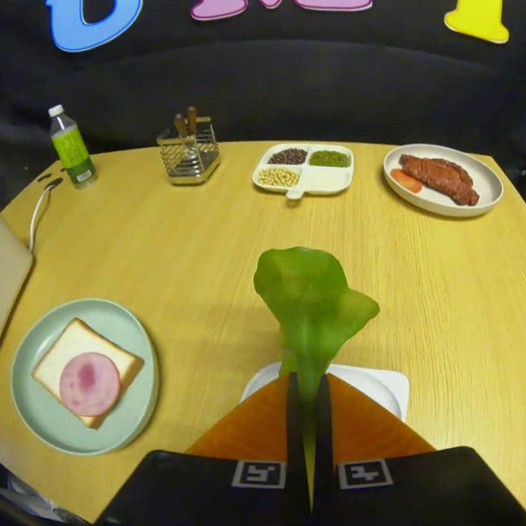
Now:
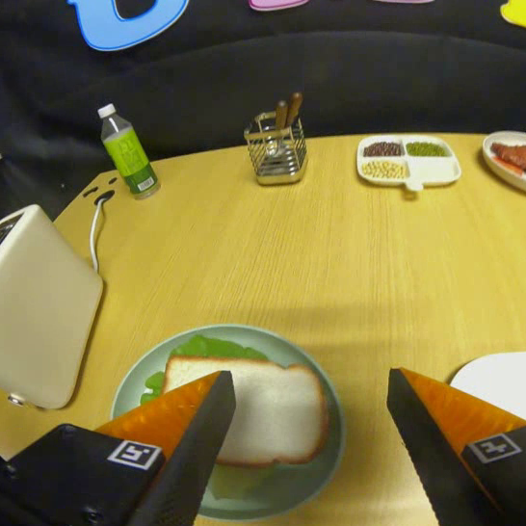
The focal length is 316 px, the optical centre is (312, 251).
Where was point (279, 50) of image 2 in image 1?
[214, 57]
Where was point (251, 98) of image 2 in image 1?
[186, 101]
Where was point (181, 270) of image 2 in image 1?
[89, 256]
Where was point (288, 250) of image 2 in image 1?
[169, 246]
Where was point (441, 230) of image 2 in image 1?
[306, 238]
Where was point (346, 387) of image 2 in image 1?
[175, 366]
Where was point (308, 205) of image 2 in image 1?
[201, 206]
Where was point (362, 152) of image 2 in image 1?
[268, 159]
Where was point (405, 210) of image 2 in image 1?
[281, 217]
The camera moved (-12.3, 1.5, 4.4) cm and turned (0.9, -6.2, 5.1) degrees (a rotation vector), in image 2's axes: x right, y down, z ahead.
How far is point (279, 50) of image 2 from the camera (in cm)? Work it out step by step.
In image 1: (214, 57)
Lens distortion: too large to triangulate
Depth by eye ≈ 50.0 cm
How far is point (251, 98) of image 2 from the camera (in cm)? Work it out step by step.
In image 1: (186, 101)
Lens distortion: too large to triangulate
Depth by eye ≈ 58.8 cm
